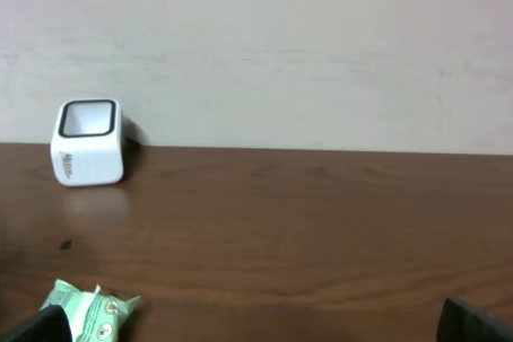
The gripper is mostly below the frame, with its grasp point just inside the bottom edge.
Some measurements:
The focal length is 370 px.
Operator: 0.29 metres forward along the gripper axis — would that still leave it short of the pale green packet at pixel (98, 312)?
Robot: No.
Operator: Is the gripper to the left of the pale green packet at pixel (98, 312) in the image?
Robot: No.
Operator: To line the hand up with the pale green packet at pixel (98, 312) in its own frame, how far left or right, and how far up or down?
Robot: 0.108 metres to the left; 0.111 metres down.
